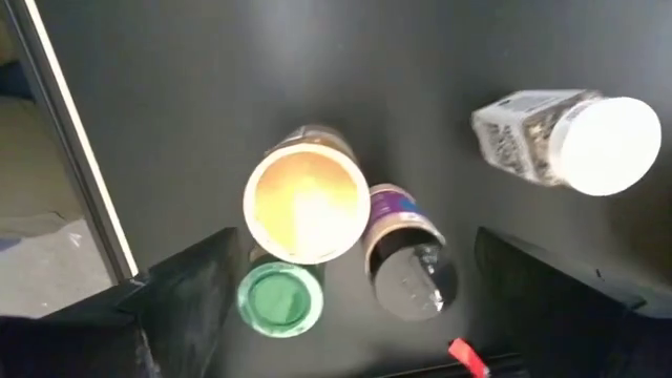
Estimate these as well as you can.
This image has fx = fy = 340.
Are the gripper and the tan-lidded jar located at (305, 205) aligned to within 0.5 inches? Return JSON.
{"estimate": false}

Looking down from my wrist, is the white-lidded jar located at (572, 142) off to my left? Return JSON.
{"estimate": false}

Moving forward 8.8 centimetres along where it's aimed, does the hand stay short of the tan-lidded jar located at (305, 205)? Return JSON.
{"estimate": false}

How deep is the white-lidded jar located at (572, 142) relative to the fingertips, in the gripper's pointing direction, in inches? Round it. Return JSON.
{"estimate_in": 2}

